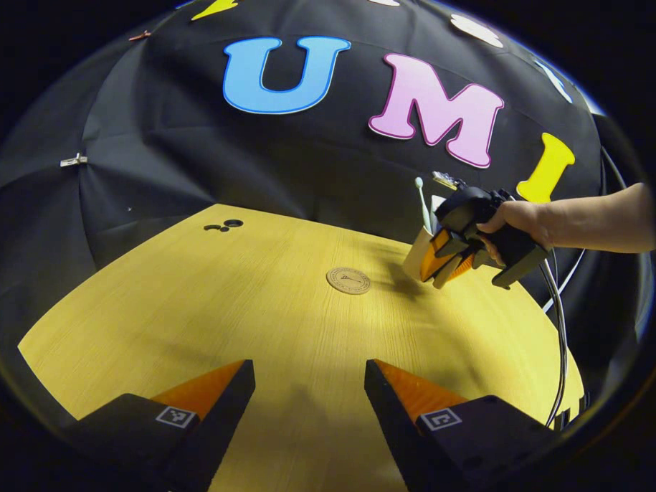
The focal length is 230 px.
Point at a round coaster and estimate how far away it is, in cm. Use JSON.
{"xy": [349, 280], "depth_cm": 45.0}
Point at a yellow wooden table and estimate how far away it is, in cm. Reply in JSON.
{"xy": [256, 323], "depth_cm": 31.0}
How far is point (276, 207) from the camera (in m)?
0.68
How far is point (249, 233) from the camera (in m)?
0.56
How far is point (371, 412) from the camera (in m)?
0.20
